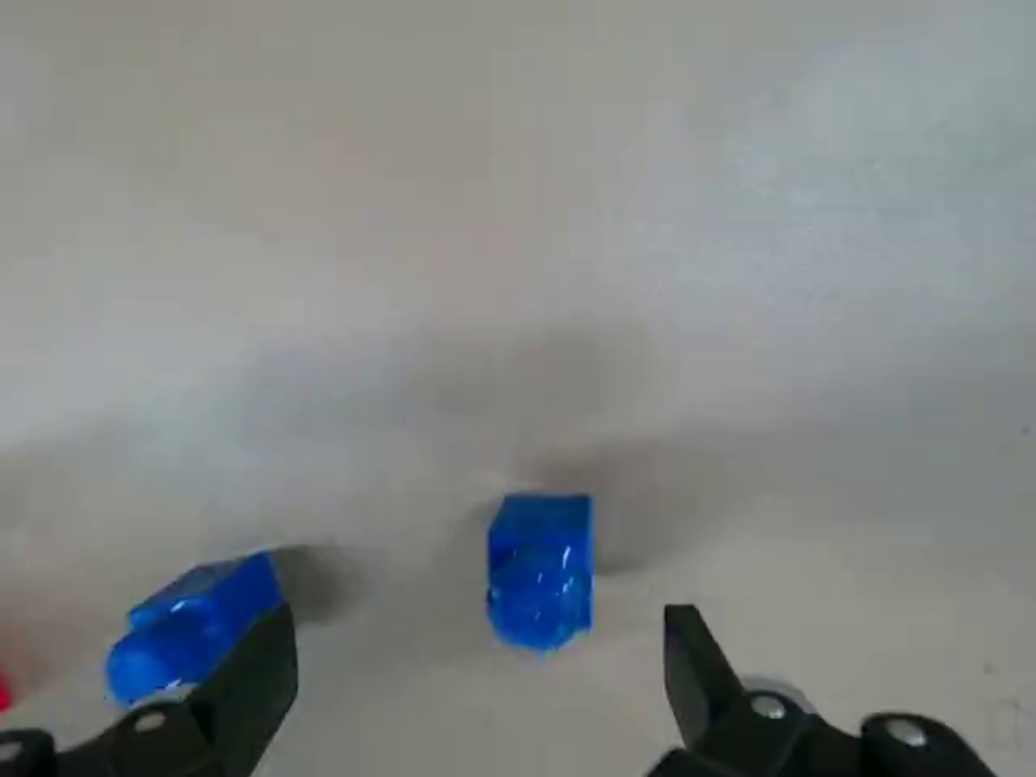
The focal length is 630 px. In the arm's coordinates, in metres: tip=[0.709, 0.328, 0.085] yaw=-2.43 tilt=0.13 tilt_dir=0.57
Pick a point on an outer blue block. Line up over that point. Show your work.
Outer blue block: at (539, 568)
Spot straight below the gripper: (502, 570)
Error right in the image ≈ 0.011 m
Error up in the image ≈ 0.001 m
Image right, in the arm's axes = (cos(yaw), sin(yaw)) = (cos(-2.43), sin(-2.43)) = (-0.757, -0.653)
Image up, in the arm's axes = (-sin(yaw), cos(yaw)) = (0.653, -0.757)
Move = error right · image right + error up · image up = 0.011 · (-0.757, -0.653) + 0.001 · (0.653, -0.757) = (-0.008, -0.008) m
Target = tip + move = (0.709, 0.328) + (-0.008, -0.008) = (0.701, 0.320) m
Length of the move = √((-0.008)² + (-0.008)²) = 0.011 m
Lined up to begin with (within 0.02 m)? 0.011 < 0.02, so yes
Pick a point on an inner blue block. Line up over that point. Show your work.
Inner blue block: at (195, 624)
Spot straight below the gripper: (502, 570)
Error right in the image ≈ -0.102 m
Error up in the image ≈ -0.025 m
Image right, in the arm's axes = (cos(yaw), sin(yaw)) = (cos(-2.43), sin(-2.43)) = (-0.757, -0.653)
Image up, in the arm's axes = (-sin(yaw), cos(yaw)) = (0.653, -0.757)
Move = error right · image right + error up · image up = -0.102 · (-0.757, -0.653) + (-0.025) · (0.653, -0.757) = (0.061, 0.086) m
Target = tip + move = (0.709, 0.328) + (0.061, 0.086) = (0.770, 0.414) m
Length of the move = √(0.061² + 0.086²) = 0.105 m
Lined up to begin with (within 0.02 m)? 0.105 ≥ 0.02, so no
